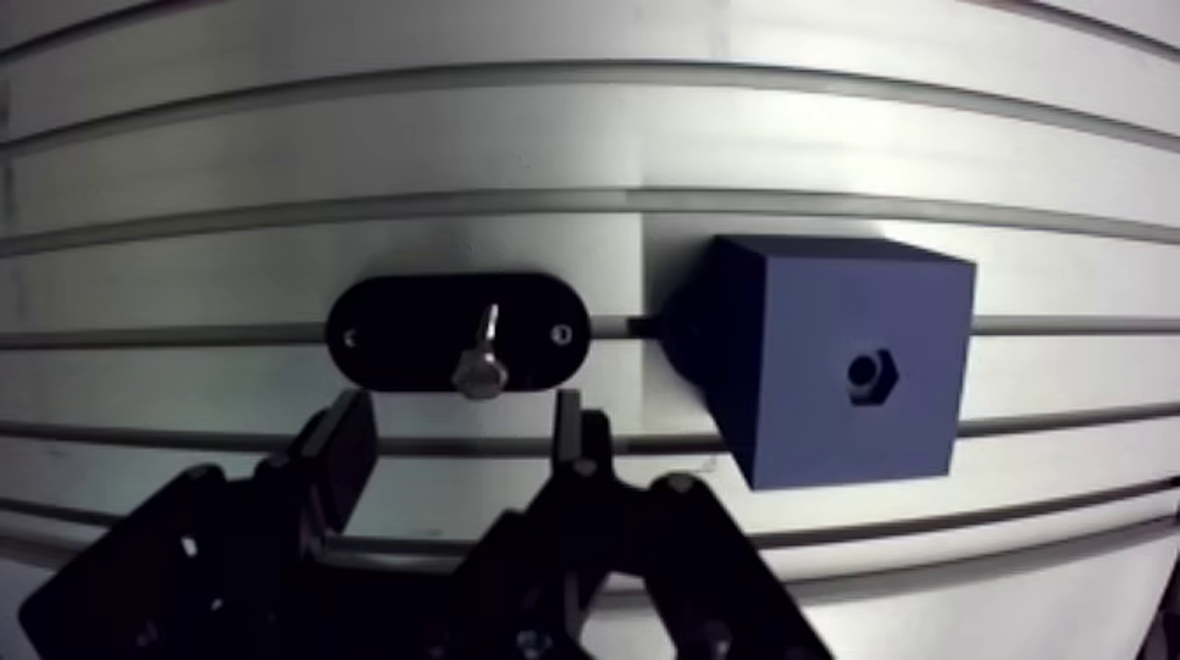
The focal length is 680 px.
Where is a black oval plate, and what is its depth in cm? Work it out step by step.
Position in the image: (402, 320)
Endpoints: (327, 332), (589, 332)
Size in the image = 589 − 327 = 262 px
True size ≈ 10.3 cm
Depth = focal length × true size / size in the image = 680 × 10.3 / 262 = 26.7 cm
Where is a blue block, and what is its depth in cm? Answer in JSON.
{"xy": [817, 323], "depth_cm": 19.4}
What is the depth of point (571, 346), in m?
0.254
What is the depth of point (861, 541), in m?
0.294
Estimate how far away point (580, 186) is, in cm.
25.0
